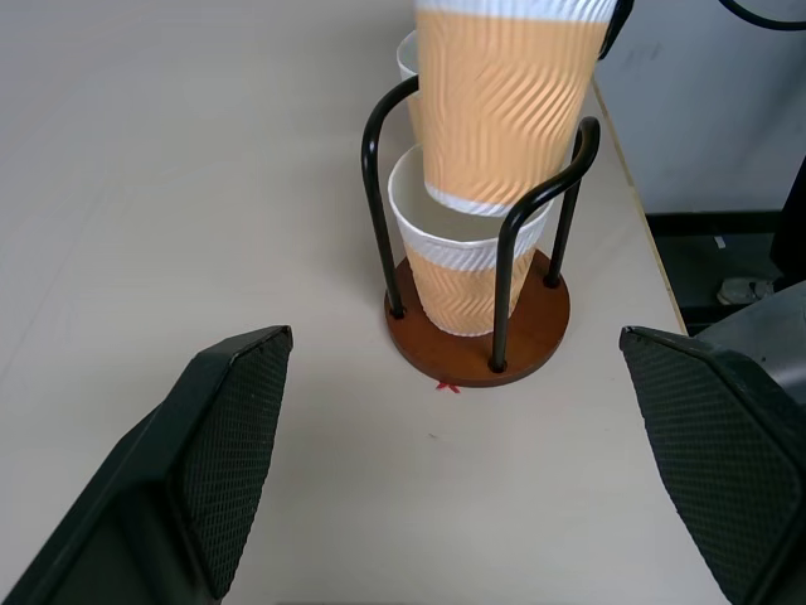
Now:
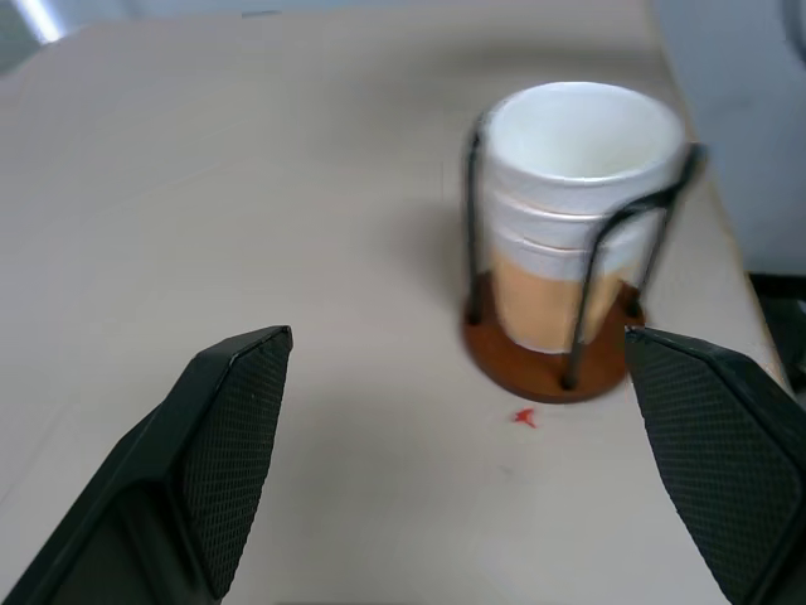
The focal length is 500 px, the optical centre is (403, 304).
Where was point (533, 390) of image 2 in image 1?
[464, 376]
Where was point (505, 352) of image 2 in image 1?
[433, 340]
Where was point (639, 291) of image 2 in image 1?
[554, 263]
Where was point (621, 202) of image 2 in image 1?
[522, 192]
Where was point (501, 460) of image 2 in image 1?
[438, 450]
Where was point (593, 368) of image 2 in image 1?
[518, 347]
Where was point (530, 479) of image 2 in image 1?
[467, 465]
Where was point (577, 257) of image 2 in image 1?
[487, 249]
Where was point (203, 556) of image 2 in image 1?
on the gripper
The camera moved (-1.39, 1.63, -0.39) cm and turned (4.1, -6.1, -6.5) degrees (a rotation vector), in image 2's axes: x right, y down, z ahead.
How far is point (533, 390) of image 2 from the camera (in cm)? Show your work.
Match in image 1: (464, 376)
Lens distortion: small
Corrected for the turn = (464, 376) rotated by (-4.1, 6.1, 6.5) degrees = (509, 424)
Disparity in y = 424 - 390 = 34 px
Pixels from centre = 424 - 304 = 120 px
Depth = (focal length * move down - pixels from centre * move ahead) / disparity = (500 * 1.63 - 120 * (-0.39)) / 34 = (815 - (-46.8)) / 34 = 861.8 / 34 = 25.3 cm
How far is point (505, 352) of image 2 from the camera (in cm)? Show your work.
Match in image 1: (433, 340)
Lens distortion: small
Corrected for the turn = (433, 340) rotated by (-4.1, 6.1, 6.5) degrees = (481, 383)
Disparity in y = 383 - 352 = 31 px
Pixels from centre = 383 - 304 = 79 px
Depth = (focal length * move down - pixels from centre * move ahead) / disparity = (500 * 1.63 - 79 * (-0.39)) / 31 = (815 - (-30.81)) / 31 = 845.81 / 31 = 27.3 cm
